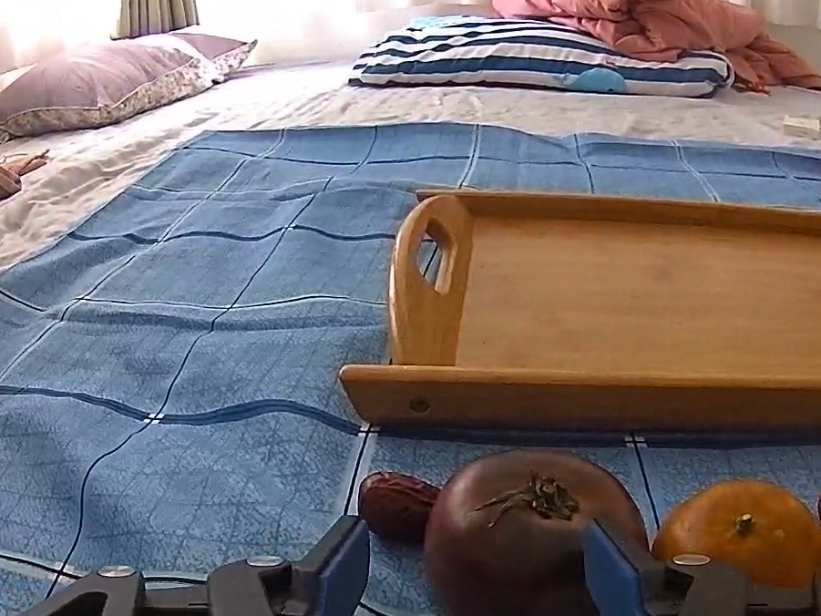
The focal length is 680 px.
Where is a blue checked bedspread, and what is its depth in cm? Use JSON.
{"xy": [118, 374], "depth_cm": 31.5}
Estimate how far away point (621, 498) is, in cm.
18.8
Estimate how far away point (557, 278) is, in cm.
38.9
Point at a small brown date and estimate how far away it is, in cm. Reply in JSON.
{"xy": [396, 507], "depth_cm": 20.9}
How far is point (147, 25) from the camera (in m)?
1.368
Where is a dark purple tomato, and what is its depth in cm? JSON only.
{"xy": [528, 548], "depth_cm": 17.0}
